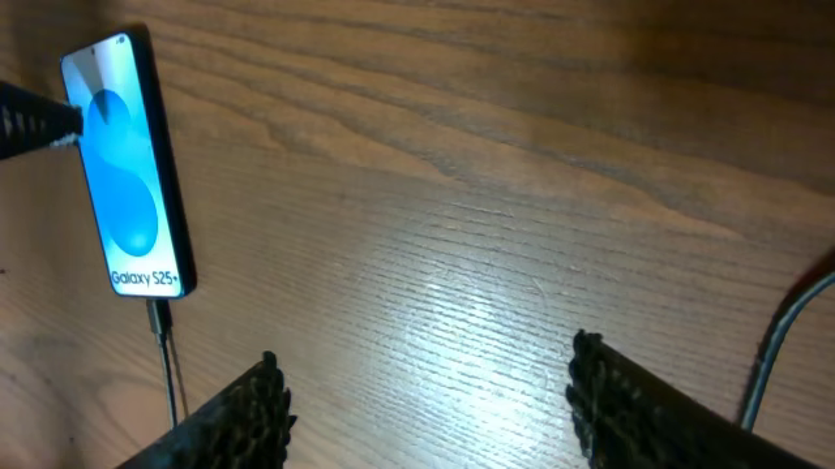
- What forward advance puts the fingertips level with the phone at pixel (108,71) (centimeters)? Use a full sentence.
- The remaining forward travel before the fingers are even with the phone at pixel (108,71) is 18.6 cm.
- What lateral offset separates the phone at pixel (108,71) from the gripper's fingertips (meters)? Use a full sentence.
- The left/right displacement of the phone at pixel (108,71) relative to the tool tip is 0.177 m to the left.
